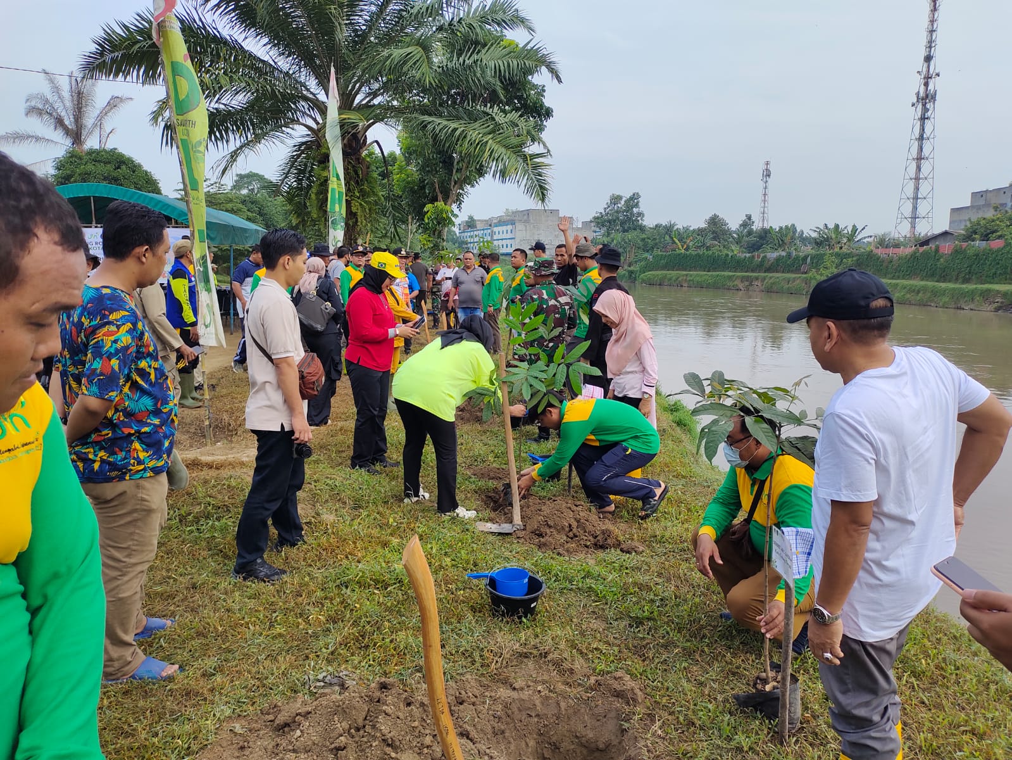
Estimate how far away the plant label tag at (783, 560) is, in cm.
223.4
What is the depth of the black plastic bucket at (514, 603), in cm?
317.0
